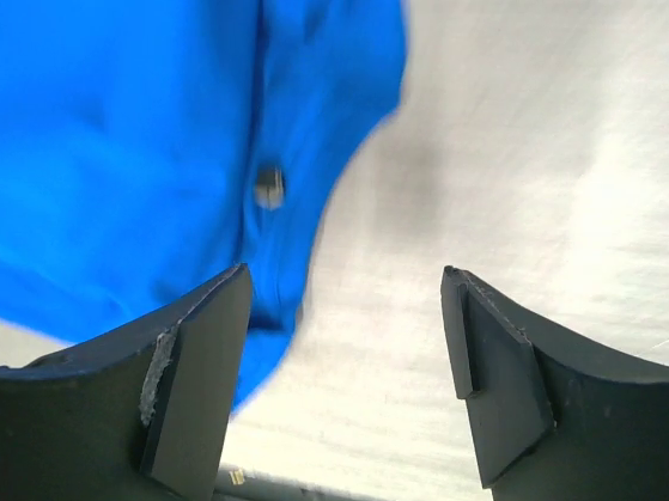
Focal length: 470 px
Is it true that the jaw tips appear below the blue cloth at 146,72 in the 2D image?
Yes.

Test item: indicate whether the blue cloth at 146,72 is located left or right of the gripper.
Left, no doubt.

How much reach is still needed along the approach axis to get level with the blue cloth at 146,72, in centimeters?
About 10.0 cm along the axis.

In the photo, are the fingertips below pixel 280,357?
No.

